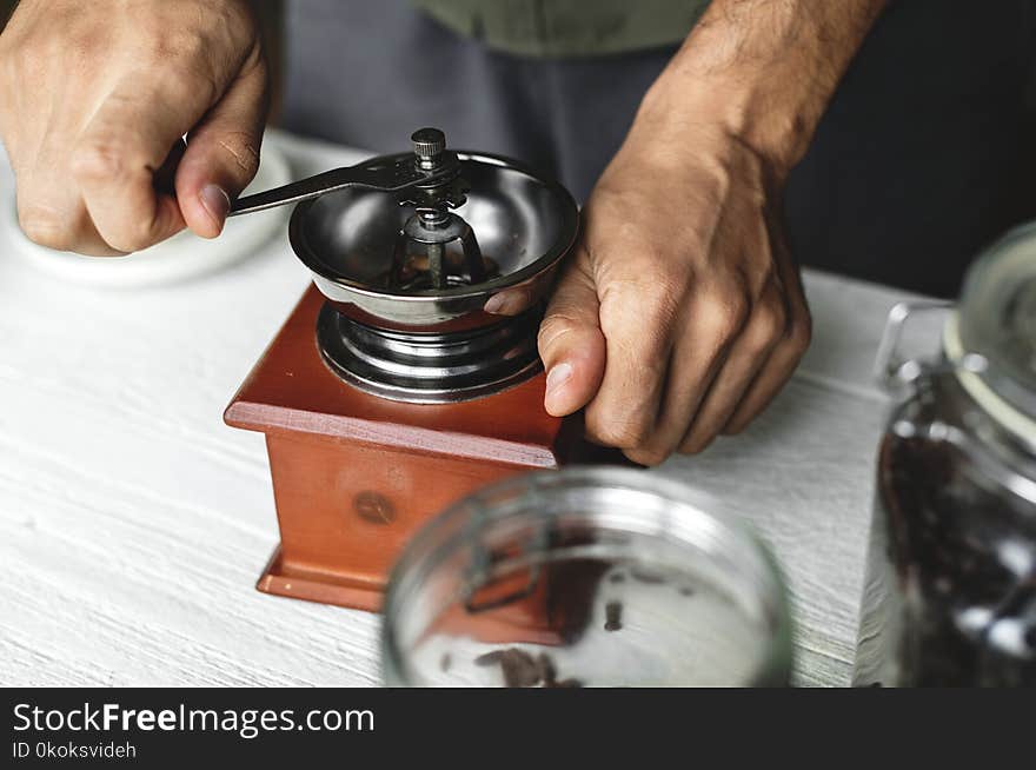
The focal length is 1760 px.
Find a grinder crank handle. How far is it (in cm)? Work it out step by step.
Pixel: (346, 179)
Endpoints: (231, 205), (455, 165)
Span in pixels = √((455 - 231)² + (205 - 165)²) = 228 px
Actual span ≈ 7.9 cm
Distance = focal length × actual span / span in pixels = 1760 × 7.9 / 228 = 61.0 cm
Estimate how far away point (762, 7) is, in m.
0.766
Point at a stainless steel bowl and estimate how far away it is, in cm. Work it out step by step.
Pixel: (495, 218)
Endpoints: (304, 263), (577, 230)
Span in pixels = √((577 - 304)² + (263 - 230)²) = 275 px
Actual span ≈ 10.1 cm
Distance = focal length × actual span / span in pixels = 1760 × 10.1 / 275 = 64.6 cm
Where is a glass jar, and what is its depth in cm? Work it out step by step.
Pixel: (586, 591)
Endpoints: (389, 588), (784, 591)
Span in pixels = √((784 - 389)² + (591 - 588)²) = 395 px
Actual span ≈ 10.7 cm
Distance = focal length × actual span / span in pixels = 1760 × 10.7 / 395 = 47.7 cm
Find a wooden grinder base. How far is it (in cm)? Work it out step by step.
Pixel: (372, 463)
Endpoints: (273, 477), (580, 435)
Span in pixels = √((580 - 273)² + (477 - 435)²) = 310 px
Actual span ≈ 11.0 cm
Distance = focal length × actual span / span in pixels = 1760 × 11.0 / 310 = 62.5 cm
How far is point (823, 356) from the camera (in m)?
0.762
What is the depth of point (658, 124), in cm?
72.6
